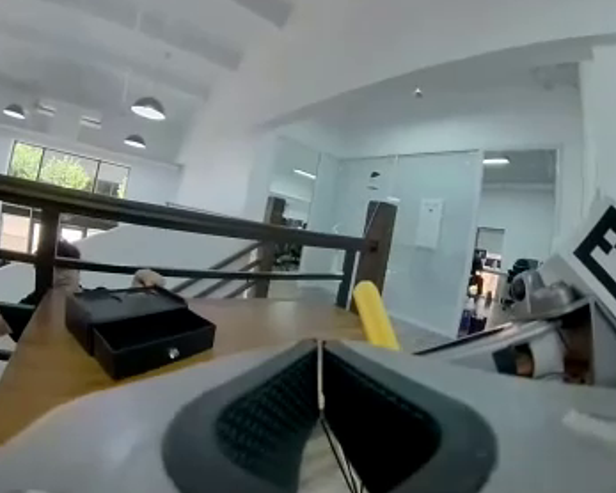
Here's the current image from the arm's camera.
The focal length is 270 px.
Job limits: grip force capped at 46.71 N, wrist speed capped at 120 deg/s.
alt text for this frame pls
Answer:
Gripper view of a tabletop beside a railing in a bright white interior
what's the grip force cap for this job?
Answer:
Grip force is capped at 46.71 N.
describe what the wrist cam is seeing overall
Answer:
The gripper's dark fingers are at the bottom of the view, over a work surface with a black box on a wooden section, a yellow object near the middle and a cluttered bin on the right. Behind that is a dark railing, with glass panels and white walls further back. Dome-shaped lamps hang from the ceiling on the left, above a window with greenery outside.
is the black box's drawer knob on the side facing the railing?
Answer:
No, the shiny knob is on the side facing the camera.
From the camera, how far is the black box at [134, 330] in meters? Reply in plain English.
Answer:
The range from the camera to the black box at [134, 330] is 0.51m.
